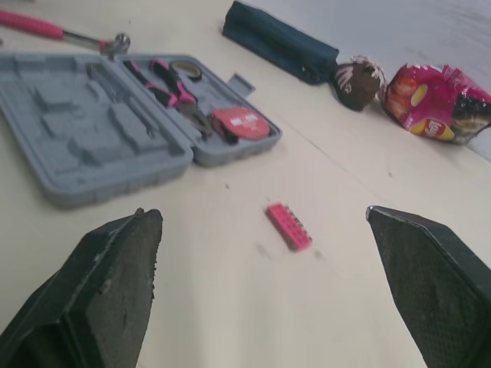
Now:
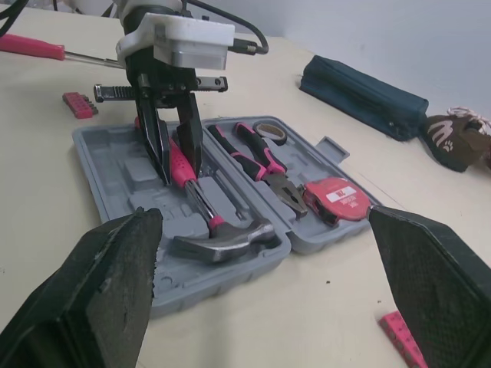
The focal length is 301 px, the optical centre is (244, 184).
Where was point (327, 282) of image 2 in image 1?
[227, 187]
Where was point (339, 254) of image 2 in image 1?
[239, 166]
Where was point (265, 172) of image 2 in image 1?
[176, 101]
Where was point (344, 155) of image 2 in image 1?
[250, 89]
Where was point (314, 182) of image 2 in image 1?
[221, 110]
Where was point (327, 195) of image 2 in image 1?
[232, 121]
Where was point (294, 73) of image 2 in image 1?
[218, 19]
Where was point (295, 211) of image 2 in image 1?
[201, 132]
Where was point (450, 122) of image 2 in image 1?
[352, 68]
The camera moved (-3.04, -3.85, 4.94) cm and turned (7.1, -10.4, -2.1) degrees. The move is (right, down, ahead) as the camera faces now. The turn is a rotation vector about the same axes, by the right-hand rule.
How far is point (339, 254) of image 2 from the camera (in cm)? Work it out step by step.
Same point in image 1: (239, 166)
Lens distortion: small
Without the rotation = (239, 166) rotated by (-7.1, 10.4, 2.1) degrees = (294, 204)
Parallax in y = 204 - 254 = -50 px
Pixels from centre = 204 - 184 = 20 px
Depth = (focal length · move down - pixels from centre · move ahead) / parallax = (301 · (-3.85) - 20 · 4.94) / (-50) = (-1158.85 - 98.8) / (-50) = -1257.65 / (-50) = 25.2 cm
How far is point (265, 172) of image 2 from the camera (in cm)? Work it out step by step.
Same point in image 1: (176, 101)
Lens distortion: small
Without the rotation = (176, 101) rotated by (-7.1, 10.4, 2.1) degrees = (235, 140)
Parallax in y = 140 - 172 = -32 px
Pixels from centre = 140 - 184 = -44 px
Depth = (focal length · move down - pixels from centre · move ahead) / parallax = (301 · (-3.85) - (-44) · 4.94) / (-32) = (-1158.85 - (-217.36)) / (-32) = -941.49 / (-32) = 29.4 cm
